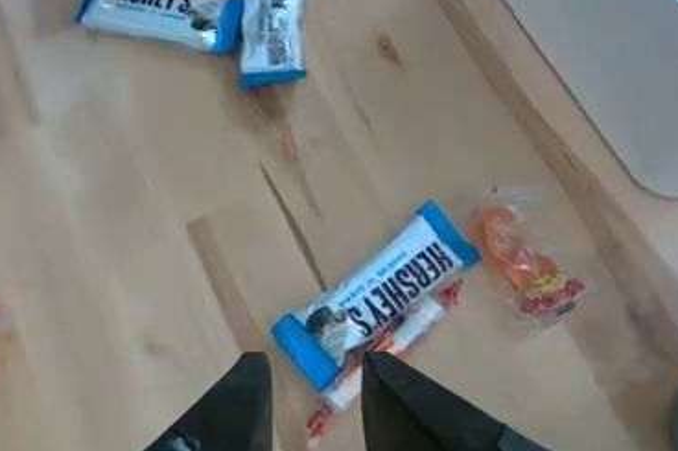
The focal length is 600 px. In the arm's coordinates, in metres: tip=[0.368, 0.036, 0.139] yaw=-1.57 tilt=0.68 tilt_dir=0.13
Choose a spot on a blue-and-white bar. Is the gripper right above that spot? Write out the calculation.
Blue-and-white bar: at (378, 295)
Where the gripper would land: (335, 436)
Gap right in the image ≈ 0.020 m
Gap up in the image ≈ 0.057 m
Image right, in the arm's axes = (cos(yaw), sin(yaw)) = (cos(-1.57), sin(-1.57)) = (0.001, -1.000)
Image up, in the arm's axes = (-sin(yaw), cos(yaw)) = (1.000, 0.001)
Move = gap right * image right + gap up * image up = 0.020 * (0.001, -1.000) + 0.057 * (1.000, 0.001) = (0.057, -0.020) m
Goal = tip + move = (0.368, 0.036) + (0.057, -0.020) = (0.425, 0.016) m
Distance to move = sqrt(0.057^2 + (-0.020)^2) = 0.060 m
Lined up (within 0.02 m)? 0.060 >= 0.02, so no
